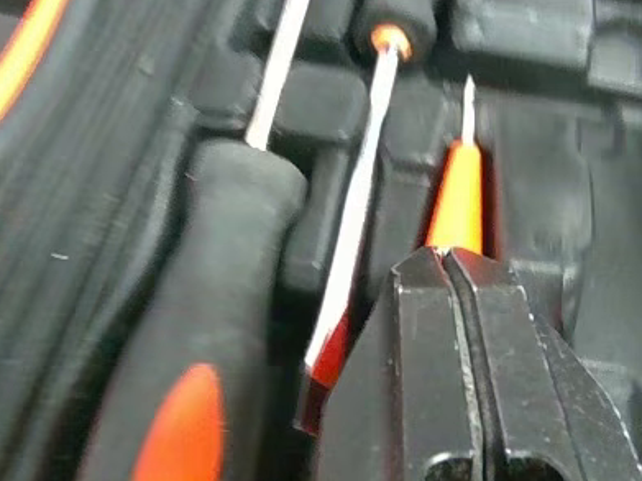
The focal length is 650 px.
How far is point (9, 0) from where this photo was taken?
0.160 m

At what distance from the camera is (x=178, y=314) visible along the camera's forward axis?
105mm

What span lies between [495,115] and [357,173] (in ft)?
0.107

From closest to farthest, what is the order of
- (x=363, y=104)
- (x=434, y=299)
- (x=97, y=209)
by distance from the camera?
1. (x=434, y=299)
2. (x=97, y=209)
3. (x=363, y=104)

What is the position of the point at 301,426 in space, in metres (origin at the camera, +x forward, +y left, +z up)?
(0.100, 0.003, -0.028)

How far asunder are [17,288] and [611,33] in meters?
0.142

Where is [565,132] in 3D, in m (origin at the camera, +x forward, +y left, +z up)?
(0.130, -0.051, 0.023)

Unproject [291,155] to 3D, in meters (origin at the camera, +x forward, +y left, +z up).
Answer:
(0.133, 0.006, 0.017)

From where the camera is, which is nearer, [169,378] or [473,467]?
[473,467]

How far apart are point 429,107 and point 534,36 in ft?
0.133

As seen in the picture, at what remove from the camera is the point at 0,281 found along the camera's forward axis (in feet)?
0.345

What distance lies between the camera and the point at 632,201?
14.1cm

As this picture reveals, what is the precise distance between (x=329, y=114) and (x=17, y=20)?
0.074 metres

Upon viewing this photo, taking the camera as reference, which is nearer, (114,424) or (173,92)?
(114,424)

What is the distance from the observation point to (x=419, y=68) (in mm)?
156

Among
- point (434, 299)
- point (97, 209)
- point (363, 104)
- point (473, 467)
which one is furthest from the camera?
point (363, 104)

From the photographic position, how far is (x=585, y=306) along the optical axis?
0.128 metres

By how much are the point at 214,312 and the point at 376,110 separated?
0.185ft

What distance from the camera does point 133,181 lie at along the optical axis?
4.71 inches

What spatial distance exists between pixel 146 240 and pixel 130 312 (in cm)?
1.3

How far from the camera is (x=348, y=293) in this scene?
0.115 meters

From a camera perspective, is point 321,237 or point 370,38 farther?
point 370,38

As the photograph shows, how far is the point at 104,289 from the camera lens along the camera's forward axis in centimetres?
10.9
